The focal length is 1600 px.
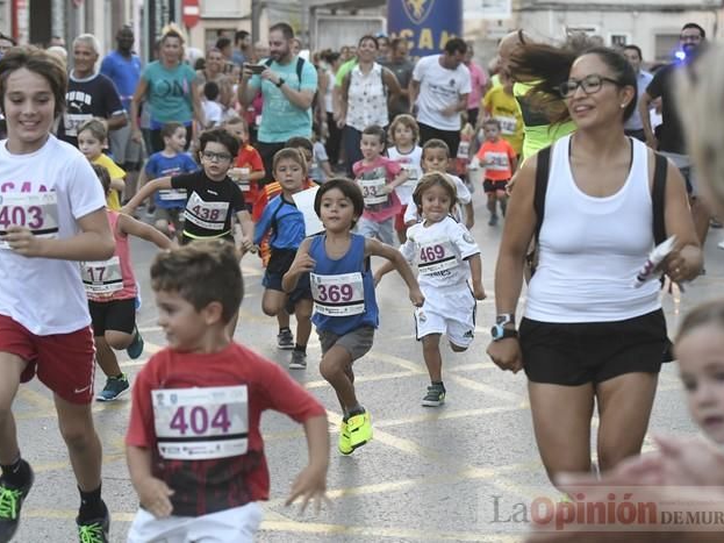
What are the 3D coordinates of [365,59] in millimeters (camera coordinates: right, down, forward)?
(37, -2272, 17172)

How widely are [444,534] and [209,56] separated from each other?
57.4ft

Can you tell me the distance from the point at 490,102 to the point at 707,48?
16.0 m

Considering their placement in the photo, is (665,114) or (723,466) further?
(665,114)

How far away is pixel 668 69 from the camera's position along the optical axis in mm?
12345

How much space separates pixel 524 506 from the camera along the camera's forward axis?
6.72 m

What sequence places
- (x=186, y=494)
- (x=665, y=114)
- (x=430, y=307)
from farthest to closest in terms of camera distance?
(x=665, y=114) → (x=430, y=307) → (x=186, y=494)

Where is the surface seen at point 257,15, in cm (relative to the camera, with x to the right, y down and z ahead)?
(-276, -674, 4216)

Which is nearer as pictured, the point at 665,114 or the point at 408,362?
the point at 408,362

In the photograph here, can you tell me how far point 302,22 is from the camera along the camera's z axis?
46.5 metres

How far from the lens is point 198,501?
4336 millimetres

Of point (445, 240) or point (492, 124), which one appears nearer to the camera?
point (445, 240)

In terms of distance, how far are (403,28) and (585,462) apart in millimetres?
21484

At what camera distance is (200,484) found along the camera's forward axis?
14.3ft

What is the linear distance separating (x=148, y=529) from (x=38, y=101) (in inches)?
77.0

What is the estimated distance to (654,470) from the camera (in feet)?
8.78

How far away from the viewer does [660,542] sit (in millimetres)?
2750

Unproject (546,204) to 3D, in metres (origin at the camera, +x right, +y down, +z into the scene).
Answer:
(0.59, -0.21, 5.09)

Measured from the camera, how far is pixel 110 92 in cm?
1513

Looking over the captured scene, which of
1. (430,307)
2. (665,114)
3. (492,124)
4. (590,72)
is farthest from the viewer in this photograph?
(492,124)

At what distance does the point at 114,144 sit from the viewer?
17.1 metres

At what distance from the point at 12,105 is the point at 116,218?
319cm

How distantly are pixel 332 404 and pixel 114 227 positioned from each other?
5.11ft
